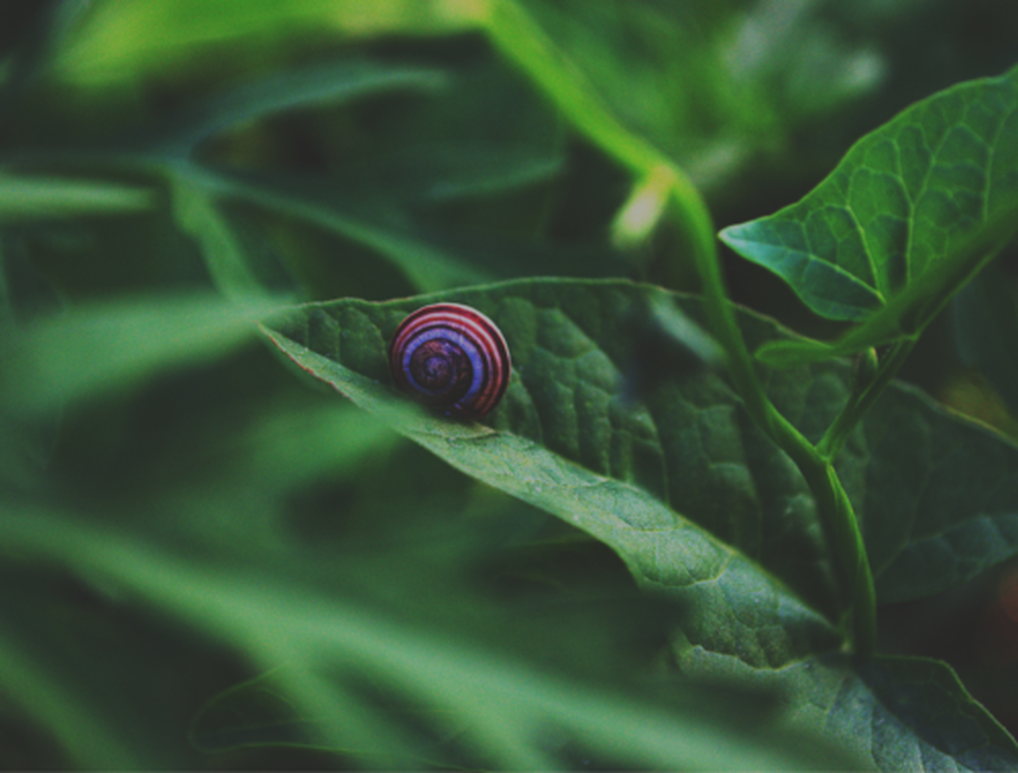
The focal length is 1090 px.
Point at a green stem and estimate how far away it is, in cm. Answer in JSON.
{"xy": [864, 399], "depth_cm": 15.1}
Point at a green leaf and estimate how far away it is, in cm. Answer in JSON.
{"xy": [605, 428], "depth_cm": 15.9}
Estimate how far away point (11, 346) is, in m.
0.138
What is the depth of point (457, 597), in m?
0.129
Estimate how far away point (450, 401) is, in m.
0.158
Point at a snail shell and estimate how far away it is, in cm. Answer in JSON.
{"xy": [450, 361], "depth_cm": 15.3}
